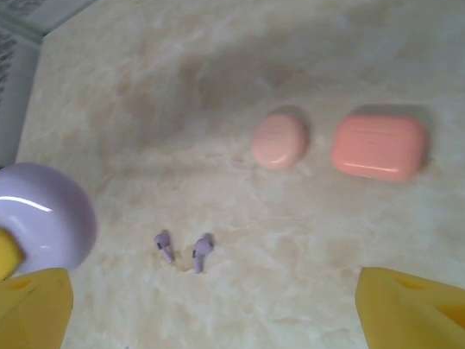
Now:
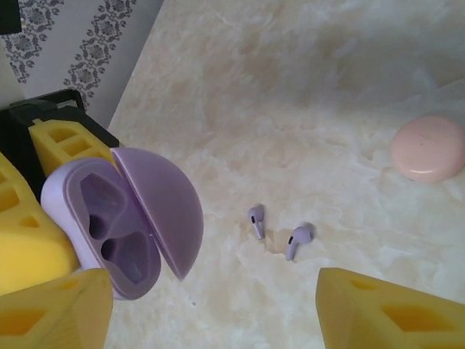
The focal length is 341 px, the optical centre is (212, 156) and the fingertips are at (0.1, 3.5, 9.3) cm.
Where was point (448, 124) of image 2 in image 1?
[286, 118]
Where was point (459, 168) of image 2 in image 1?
[302, 149]
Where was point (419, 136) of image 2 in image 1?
[269, 132]
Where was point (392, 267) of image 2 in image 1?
[278, 249]
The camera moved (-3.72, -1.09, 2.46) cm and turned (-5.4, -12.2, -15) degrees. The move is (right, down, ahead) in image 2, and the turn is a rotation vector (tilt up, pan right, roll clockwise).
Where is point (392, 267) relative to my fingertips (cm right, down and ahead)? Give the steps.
In image 1: (278, 249)
Lens distortion: small
Without the rotation = (278, 249) rotated by (5.4, 12.2, 15) degrees = (330, 244)
Shift in x = 330 - 392 = -62 px
Pixels from centre = 330 - 212 = 118 px
Depth = (focal length × move right - pixels from centre × move ahead) / shift = (341 × (-3.72) - 118 × 2.46) / (-62) = (-1268.52 - 290.28) / (-62) = -1558.8 / (-62) = 25.1 cm
Right of the camera ≈ 13.4 cm
Down from the camera ≈ 8.3 cm
From the fingertips = (right, down, depth) - fingertips = (13.4, 8.3, 25.1) - (0.1, 3.5, 9.3) = (13.3, 4.8, 15.8) cm
If I closed now, would that point be between the fingertips? no
